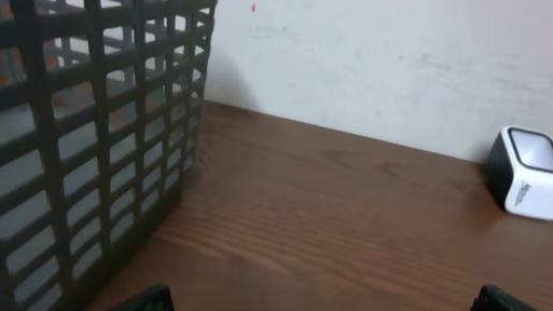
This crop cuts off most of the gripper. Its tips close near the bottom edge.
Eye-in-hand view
Before grasping the basket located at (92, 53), what lateral and vertical alignment move is needed in inches?
=> 4.5 to the left and 2.1 up
Would moving the gripper 9.9 in in its pointing direction leave it still before the basket? (yes/no)
=> no
